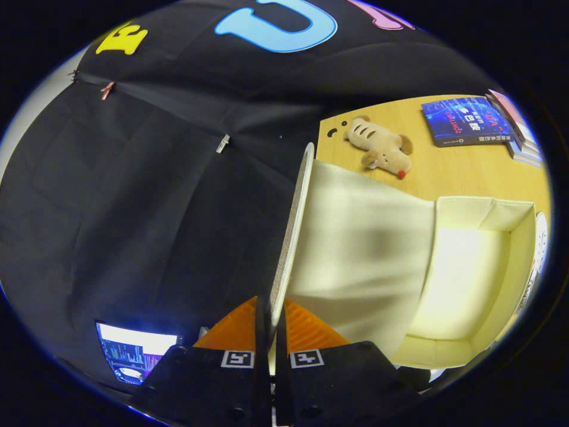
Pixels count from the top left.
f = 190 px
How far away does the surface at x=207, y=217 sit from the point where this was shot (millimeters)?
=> Roughly 740 millimetres from the viewpoint.
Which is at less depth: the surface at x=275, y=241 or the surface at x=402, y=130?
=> It looks like the surface at x=402, y=130 is nearer.
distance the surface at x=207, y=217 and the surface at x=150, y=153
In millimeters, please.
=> About 389 millimetres apart.
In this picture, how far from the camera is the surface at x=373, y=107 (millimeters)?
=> Depth: 547 millimetres.
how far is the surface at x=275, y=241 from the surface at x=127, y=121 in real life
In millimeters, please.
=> That's roughly 939 millimetres.
